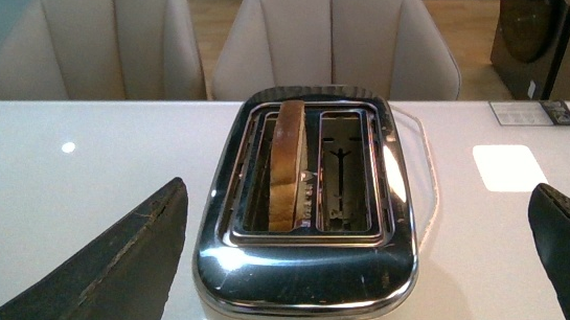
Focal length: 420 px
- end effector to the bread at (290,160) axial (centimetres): 16
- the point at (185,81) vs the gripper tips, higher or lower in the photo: higher
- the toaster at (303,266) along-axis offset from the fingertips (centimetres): 10
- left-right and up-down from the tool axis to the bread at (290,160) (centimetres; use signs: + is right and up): (-3, -12)
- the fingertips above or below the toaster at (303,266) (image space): above
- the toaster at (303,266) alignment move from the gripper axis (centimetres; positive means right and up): (-2, -15)
